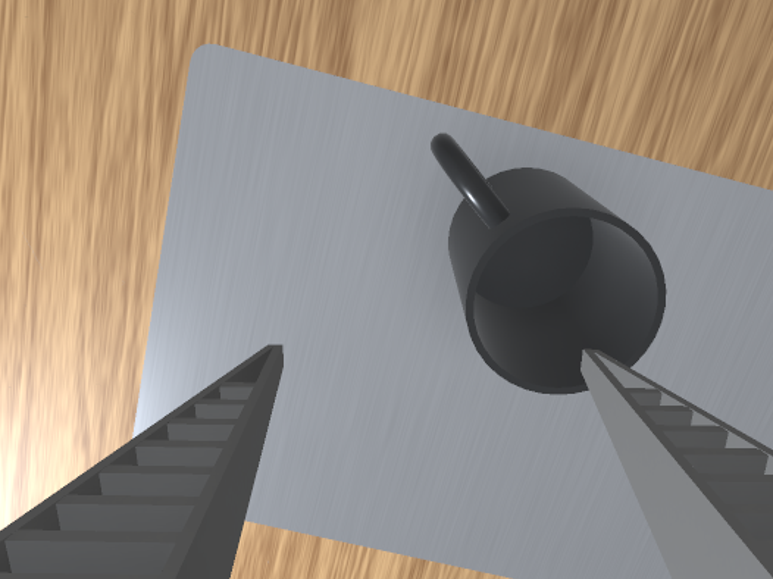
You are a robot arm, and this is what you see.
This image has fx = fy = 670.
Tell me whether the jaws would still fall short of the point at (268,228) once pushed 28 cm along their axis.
no
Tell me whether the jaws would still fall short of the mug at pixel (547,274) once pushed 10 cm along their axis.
yes
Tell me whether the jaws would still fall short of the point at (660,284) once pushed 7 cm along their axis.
yes
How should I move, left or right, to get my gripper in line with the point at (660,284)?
right
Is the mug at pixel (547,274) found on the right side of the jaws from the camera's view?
yes
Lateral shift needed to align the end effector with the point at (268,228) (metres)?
0.069 left
